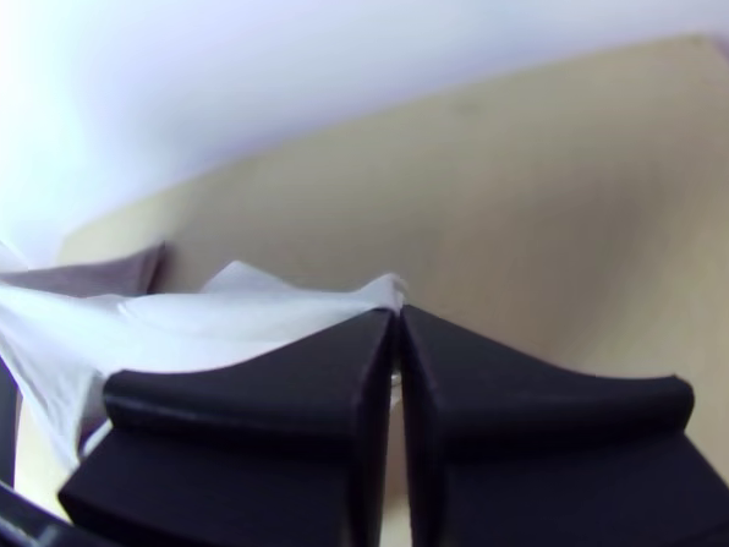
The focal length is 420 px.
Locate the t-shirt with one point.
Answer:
(181, 324)

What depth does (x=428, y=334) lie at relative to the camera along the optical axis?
0.078m

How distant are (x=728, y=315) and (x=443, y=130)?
328 mm

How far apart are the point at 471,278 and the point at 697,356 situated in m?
0.191

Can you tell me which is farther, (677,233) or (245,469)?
(677,233)

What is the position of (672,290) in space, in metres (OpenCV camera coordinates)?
(0.223, 0.022, 0.249)

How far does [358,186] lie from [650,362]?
323mm

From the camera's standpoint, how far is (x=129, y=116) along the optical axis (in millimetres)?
506

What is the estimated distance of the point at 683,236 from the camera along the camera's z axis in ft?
0.845

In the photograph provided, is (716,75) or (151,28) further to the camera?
(151,28)

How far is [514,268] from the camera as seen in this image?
31.9 cm

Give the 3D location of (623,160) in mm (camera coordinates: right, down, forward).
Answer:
(226, -92, 307)

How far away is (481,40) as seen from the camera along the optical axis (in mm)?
401

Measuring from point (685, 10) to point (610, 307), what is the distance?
38.7 centimetres

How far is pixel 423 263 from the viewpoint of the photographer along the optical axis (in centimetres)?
36.0

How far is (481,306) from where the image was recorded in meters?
0.319

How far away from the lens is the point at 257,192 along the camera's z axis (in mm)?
509

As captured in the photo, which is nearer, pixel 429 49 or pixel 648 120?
pixel 648 120
